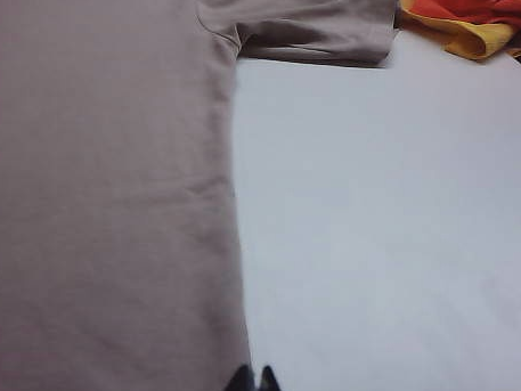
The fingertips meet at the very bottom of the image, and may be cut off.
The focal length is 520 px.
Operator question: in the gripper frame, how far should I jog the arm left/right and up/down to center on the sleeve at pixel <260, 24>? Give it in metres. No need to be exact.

0.04 to the left and 0.05 down

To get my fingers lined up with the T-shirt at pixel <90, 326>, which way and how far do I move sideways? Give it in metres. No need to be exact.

0.09 to the left

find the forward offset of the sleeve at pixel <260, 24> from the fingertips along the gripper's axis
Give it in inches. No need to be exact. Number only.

16

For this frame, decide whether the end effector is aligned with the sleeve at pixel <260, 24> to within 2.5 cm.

no

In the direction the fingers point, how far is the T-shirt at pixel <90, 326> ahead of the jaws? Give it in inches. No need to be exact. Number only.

4

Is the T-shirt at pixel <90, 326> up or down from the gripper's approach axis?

down

